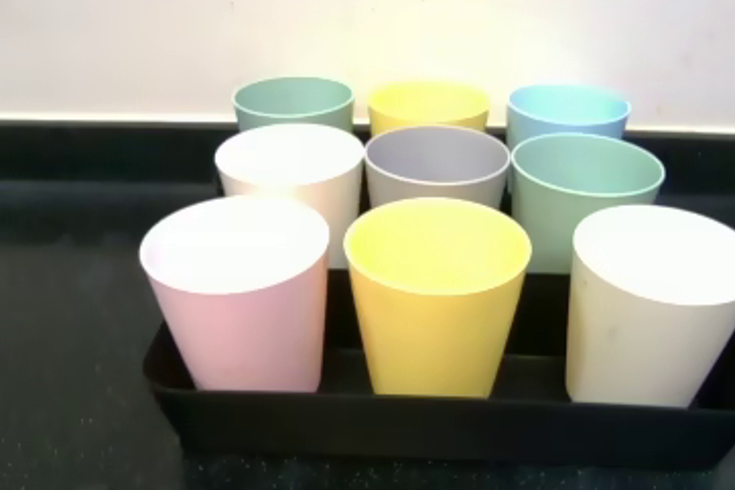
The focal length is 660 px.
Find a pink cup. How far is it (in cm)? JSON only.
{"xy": [232, 253], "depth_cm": 28.2}
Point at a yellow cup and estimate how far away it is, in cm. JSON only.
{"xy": [435, 249], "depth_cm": 30.2}
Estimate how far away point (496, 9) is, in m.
0.425
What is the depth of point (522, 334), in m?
0.333
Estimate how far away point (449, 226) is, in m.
0.297
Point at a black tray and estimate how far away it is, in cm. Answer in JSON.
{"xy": [522, 425], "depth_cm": 26.7}
